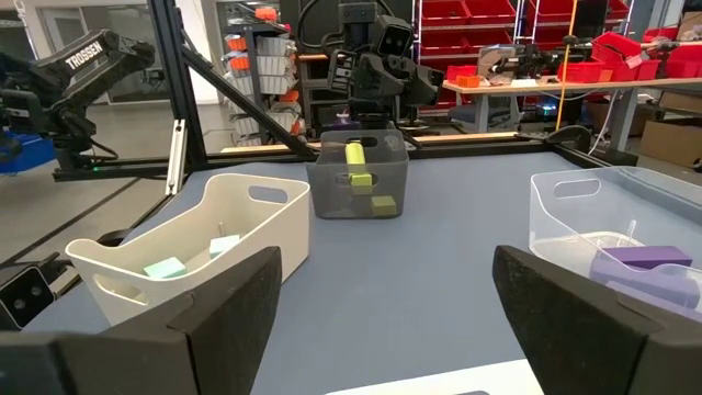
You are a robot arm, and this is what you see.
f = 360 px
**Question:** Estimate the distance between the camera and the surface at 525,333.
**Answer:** 0.09 m

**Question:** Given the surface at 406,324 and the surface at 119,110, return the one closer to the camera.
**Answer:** The surface at 406,324

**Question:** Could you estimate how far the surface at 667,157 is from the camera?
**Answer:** 2.94 m

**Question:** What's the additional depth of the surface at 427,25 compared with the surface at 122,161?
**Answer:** 2.83 m

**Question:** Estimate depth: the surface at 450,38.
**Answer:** 3.59 m

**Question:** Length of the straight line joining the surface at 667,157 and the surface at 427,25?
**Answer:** 2.42 m

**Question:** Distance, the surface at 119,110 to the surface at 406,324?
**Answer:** 6.20 m

